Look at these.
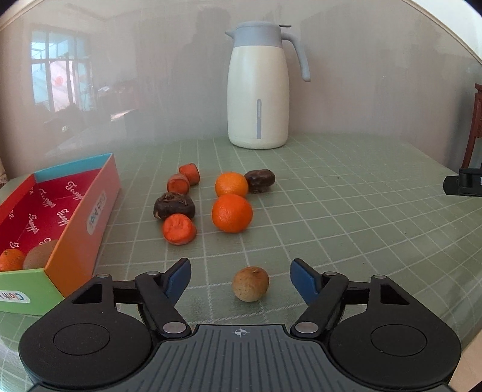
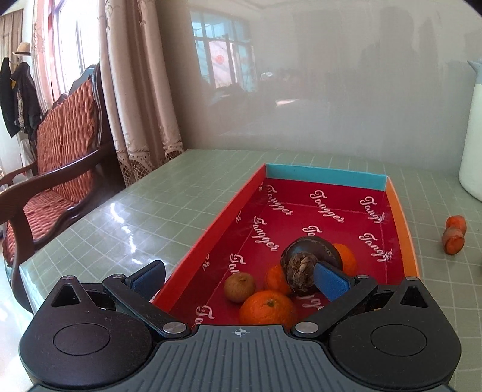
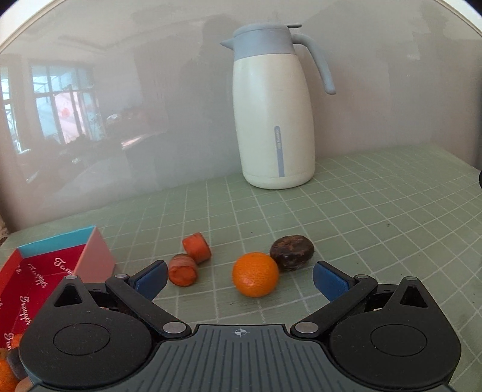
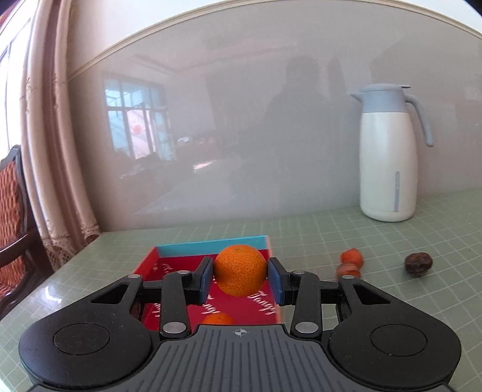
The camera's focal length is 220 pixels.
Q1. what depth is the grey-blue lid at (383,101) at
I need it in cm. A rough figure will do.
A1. approx. 31 centimeters

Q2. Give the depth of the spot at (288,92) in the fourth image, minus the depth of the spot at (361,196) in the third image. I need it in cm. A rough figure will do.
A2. 15 centimeters

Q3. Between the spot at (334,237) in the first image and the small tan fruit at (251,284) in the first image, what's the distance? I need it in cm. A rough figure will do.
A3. approx. 12 centimeters

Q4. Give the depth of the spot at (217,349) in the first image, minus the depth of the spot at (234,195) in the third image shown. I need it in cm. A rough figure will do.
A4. -31 centimeters

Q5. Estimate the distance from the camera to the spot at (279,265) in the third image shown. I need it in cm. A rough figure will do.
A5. approx. 20 centimeters

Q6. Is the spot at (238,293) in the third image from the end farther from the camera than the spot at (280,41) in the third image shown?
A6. no

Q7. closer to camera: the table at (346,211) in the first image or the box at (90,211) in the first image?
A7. the box

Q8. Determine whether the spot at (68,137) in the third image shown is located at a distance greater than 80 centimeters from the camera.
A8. no

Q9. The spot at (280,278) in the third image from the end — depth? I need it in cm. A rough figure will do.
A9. approx. 17 centimeters

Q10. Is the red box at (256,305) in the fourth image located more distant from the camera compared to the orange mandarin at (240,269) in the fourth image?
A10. yes

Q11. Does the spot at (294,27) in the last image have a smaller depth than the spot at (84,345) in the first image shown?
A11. no

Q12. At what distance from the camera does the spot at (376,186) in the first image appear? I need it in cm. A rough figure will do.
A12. approx. 31 centimeters

